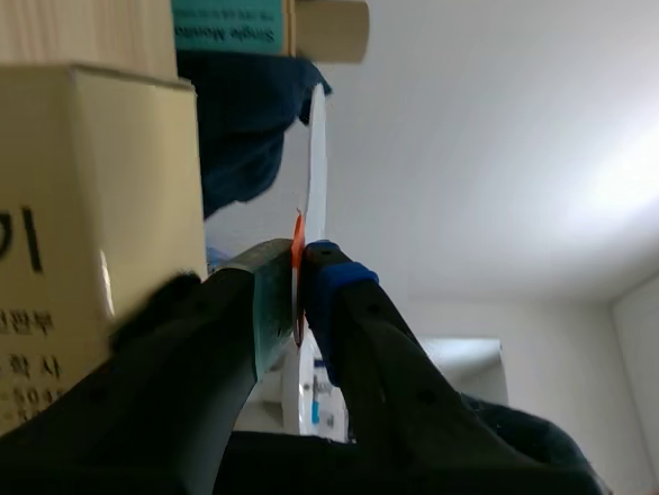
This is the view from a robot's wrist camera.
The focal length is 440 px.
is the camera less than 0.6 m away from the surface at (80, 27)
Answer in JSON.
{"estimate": true}

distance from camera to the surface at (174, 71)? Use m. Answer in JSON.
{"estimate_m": 0.439}

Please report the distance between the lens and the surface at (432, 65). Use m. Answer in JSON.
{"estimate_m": 1.099}

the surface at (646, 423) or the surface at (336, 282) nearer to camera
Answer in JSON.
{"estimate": "surface at (336, 282)"}

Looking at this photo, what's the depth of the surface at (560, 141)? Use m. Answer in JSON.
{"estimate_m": 1.289}

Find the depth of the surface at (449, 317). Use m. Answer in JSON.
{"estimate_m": 2.411}

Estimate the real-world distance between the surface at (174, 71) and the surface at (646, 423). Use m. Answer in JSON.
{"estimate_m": 2.468}

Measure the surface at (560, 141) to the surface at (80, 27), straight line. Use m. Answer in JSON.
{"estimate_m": 1.328}

